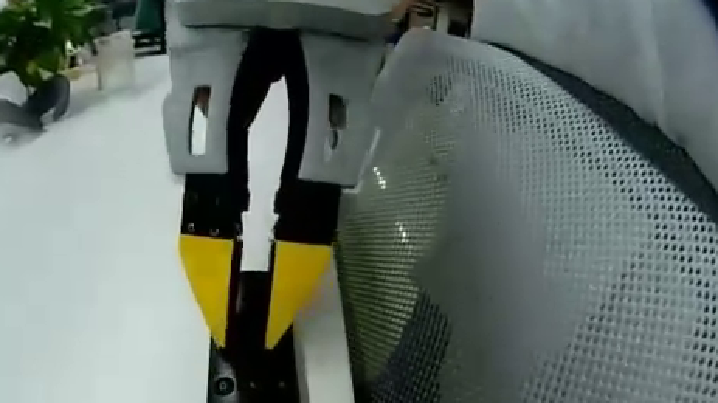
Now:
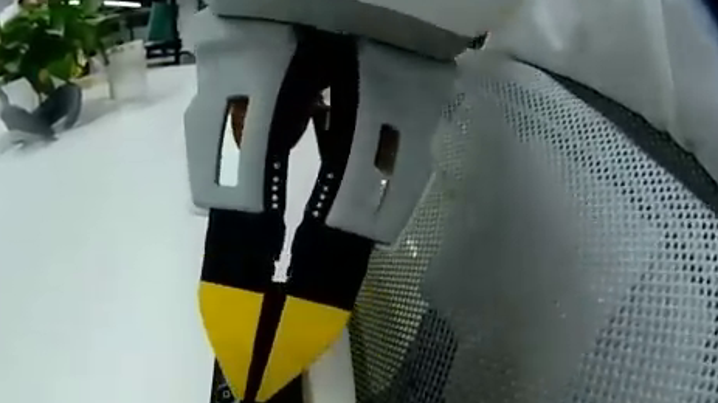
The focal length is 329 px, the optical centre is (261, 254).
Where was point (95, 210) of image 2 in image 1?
[85, 202]
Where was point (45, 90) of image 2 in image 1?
[33, 83]
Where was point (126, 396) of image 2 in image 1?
[121, 391]
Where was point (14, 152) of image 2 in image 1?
[3, 146]
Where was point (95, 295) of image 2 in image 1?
[87, 289]
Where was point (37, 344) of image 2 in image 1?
[31, 342]
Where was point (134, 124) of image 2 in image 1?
[123, 114]
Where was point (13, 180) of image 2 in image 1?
[2, 175]
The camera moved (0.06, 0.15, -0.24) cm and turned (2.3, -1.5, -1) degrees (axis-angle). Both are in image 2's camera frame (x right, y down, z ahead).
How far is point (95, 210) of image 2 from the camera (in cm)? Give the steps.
Match in image 1: (85, 202)
Lens distortion: too large to triangulate
Depth ≈ 27.3 cm
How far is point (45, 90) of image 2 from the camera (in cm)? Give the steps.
Match in image 1: (33, 83)
Lens distortion: too large to triangulate
Depth ≈ 48.9 cm
